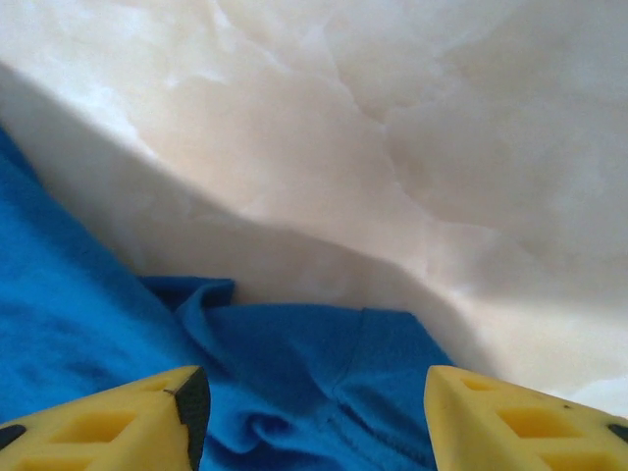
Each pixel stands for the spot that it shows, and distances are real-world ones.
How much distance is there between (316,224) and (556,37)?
7.6 cm

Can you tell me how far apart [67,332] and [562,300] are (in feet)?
0.503

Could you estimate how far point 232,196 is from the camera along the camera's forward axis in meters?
0.115

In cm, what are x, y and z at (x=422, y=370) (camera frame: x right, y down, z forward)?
(3.2, 3.9, 11.4)

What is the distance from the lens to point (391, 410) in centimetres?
11.7

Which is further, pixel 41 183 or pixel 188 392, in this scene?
pixel 41 183

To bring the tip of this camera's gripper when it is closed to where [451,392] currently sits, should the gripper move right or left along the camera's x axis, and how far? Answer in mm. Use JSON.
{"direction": "right", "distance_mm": 27}

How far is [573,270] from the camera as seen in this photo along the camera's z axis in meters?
0.107

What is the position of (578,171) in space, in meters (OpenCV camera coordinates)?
(0.069, -0.018, 0.099)

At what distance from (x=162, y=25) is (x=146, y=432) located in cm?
10.0

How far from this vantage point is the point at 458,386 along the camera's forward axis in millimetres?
77

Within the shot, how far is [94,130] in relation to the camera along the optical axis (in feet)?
0.379

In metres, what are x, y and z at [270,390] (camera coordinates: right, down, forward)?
(-0.013, 0.045, 0.114)

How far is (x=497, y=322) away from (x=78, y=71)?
5.66 inches

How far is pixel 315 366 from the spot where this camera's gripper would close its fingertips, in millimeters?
22

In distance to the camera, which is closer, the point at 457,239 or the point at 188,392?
the point at 188,392

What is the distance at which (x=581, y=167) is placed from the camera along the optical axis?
99 millimetres

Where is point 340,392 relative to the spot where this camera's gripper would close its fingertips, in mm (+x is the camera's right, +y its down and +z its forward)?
(7, 10, 22)

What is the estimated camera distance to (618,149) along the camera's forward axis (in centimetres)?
9.7

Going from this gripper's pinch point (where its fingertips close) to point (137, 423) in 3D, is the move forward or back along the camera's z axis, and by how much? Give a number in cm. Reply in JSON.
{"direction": "back", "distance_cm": 2.8}

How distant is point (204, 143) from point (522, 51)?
0.087 metres

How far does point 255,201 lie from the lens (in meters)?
0.114

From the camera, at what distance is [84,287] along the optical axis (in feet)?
0.362
